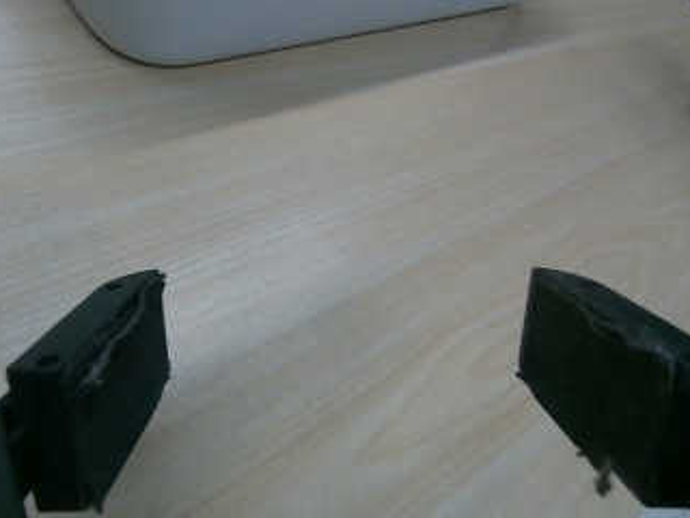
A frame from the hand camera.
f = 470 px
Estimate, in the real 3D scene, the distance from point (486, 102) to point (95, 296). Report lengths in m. 0.228 m.
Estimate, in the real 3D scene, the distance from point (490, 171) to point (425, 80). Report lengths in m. 0.058 m.
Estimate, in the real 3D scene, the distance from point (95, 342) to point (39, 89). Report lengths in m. 0.124 m.
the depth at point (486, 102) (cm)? 25.3 cm.
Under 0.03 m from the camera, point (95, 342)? No.
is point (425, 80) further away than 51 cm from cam No.
